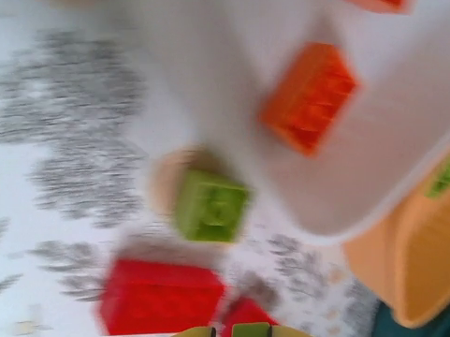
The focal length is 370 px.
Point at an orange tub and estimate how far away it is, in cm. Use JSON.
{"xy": [419, 257], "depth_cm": 33.0}
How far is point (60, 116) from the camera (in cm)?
14.4
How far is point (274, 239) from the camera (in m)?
0.248
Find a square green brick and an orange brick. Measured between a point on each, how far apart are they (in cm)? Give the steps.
Square green brick: at (211, 201), depth ≈ 17.8 cm
Orange brick: at (317, 85), depth ≈ 18.1 cm
Difference across the image ≈ 7.8 cm
Depth difference = 18.1 − 17.8 = 0.3 cm
Straight-line distance = √(difference across the image² + depth difference²) = √(7.8² + 0.3²) = 7.8 cm
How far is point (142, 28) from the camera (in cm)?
14.7
